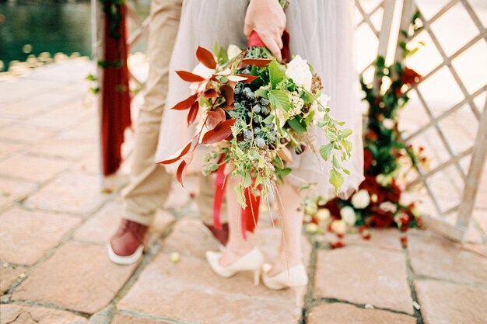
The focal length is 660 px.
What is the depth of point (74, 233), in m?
2.811
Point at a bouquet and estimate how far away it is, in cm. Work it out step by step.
Position in the image: (257, 117)
Endpoints: (176, 72), (349, 155)
Apparent span = √((349 - 176)² + (155 - 72)²) = 192 px
True span ≈ 61.6 cm
Depth = focal length × true span / apparent span = 660 × 61.6 / 192 = 211.8 cm
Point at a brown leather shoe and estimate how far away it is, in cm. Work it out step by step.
Position in the image: (127, 242)
Endpoints: (117, 263), (136, 222)
Apparent span = √((136 - 117)² + (263 - 222)²) = 45 px
True span ≈ 18.4 cm
Depth = focal length × true span / apparent span = 660 × 18.4 / 45 = 269.9 cm
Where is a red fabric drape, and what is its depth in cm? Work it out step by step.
Position in the image: (114, 94)
Endpoints: (111, 173), (124, 5)
Apparent span = √((124 - 111)² + (173 - 5)²) = 169 px
True span ≈ 77.2 cm
Depth = focal length × true span / apparent span = 660 × 77.2 / 169 = 301.5 cm
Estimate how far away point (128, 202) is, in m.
2.726
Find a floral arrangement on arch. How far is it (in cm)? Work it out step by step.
Position in the image: (378, 163)
Endpoints: (343, 245), (418, 14)
Apparent span = √((418 - 343)² + (245 - 14)²) = 243 px
True span ≈ 109.4 cm
Depth = focal length × true span / apparent span = 660 × 109.4 / 243 = 297.1 cm
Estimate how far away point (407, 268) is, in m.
2.696
